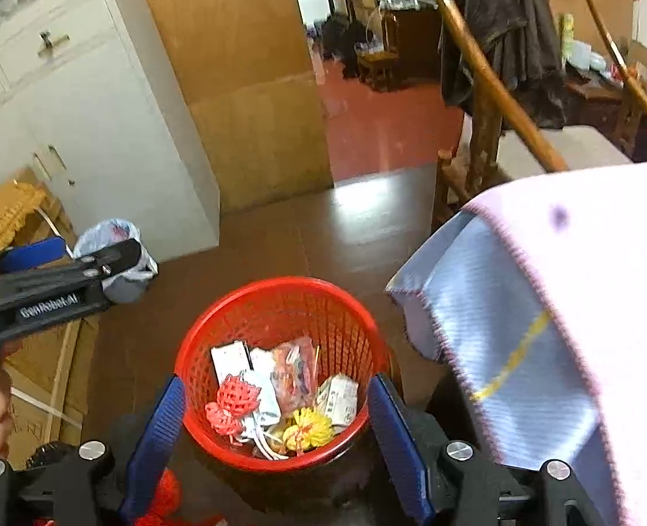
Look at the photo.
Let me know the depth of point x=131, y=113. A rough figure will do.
88 cm.
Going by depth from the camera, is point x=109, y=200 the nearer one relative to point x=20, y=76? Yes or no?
No.
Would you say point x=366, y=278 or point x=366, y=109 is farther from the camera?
Point x=366, y=109.
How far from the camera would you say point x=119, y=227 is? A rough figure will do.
109 cm.
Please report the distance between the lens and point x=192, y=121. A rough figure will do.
131 cm.
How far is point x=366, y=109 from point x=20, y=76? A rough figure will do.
223 cm.
